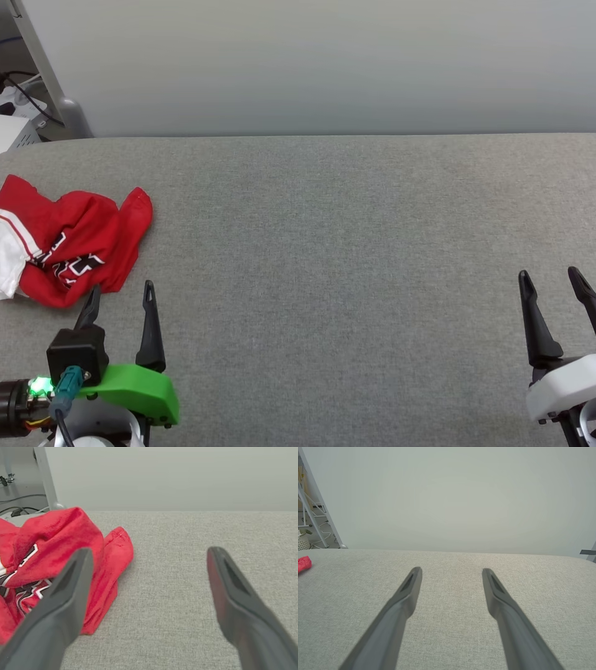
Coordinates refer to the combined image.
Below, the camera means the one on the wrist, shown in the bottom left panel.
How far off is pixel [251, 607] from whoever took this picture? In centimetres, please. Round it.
Approximately 8 centimetres.

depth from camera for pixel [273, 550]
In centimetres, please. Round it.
About 36 centimetres from the camera.

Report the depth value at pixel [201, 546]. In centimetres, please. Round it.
Pixel [201, 546] sits about 37 centimetres away.

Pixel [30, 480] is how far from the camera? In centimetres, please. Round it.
The depth is 153 centimetres.

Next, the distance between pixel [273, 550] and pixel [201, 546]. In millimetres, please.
I'd say 87 millimetres.

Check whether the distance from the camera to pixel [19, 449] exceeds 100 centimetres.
Yes

